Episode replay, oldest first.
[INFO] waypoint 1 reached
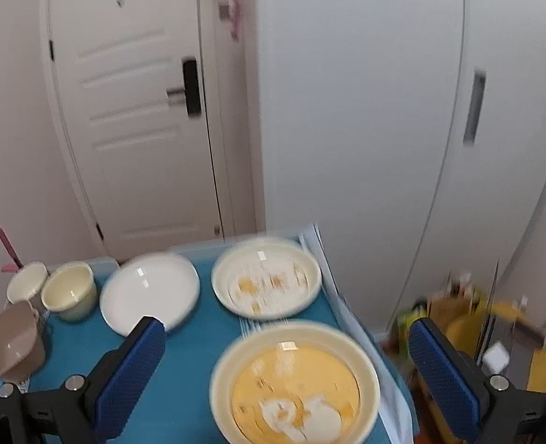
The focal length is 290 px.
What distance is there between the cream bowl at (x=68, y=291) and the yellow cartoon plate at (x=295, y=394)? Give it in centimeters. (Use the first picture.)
48.0
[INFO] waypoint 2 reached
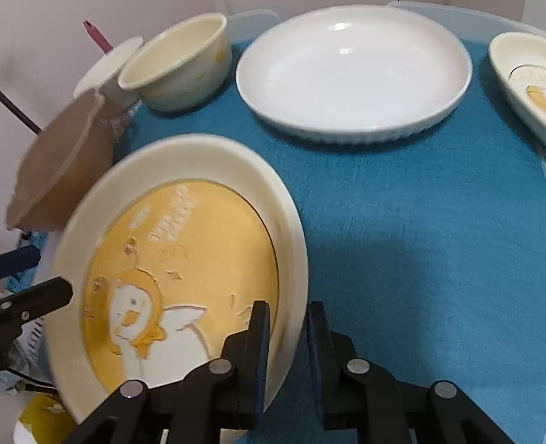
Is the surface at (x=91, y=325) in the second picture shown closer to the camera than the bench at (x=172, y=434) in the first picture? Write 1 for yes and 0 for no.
1
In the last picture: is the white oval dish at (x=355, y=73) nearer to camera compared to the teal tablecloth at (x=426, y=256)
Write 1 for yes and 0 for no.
0
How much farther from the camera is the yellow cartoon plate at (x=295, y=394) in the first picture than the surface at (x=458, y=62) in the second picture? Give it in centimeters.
17.9
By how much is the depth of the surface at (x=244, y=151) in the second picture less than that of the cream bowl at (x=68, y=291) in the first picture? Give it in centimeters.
31.0
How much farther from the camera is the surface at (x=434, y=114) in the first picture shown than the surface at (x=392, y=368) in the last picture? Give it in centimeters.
50.5
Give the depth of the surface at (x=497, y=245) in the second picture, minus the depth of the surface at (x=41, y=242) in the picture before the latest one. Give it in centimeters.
-91.1
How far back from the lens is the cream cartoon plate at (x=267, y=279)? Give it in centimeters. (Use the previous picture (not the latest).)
53.7
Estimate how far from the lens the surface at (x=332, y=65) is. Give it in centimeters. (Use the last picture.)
22.7
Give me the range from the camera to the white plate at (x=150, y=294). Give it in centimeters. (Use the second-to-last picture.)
50.6
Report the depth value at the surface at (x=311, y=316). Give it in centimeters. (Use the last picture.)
10.0
